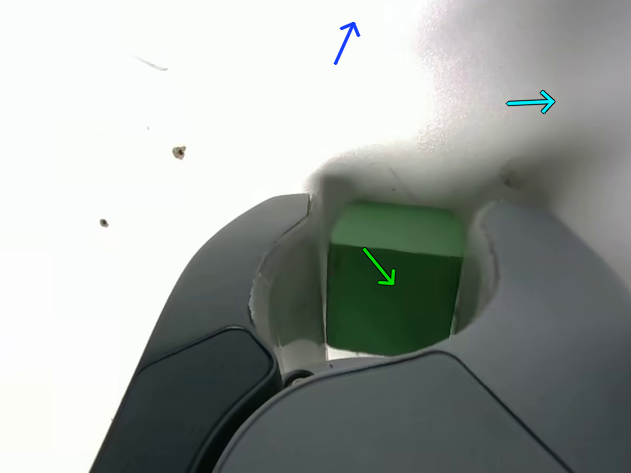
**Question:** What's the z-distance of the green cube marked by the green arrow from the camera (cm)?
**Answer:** I'd say 11.8 cm.

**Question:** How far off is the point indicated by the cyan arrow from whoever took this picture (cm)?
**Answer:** 12.6 cm or so.

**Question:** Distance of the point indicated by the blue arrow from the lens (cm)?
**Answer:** It's roughly 13.1 cm from the lens.

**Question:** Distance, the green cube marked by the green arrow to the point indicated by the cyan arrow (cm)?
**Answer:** Somewhere around 7.7 cm.

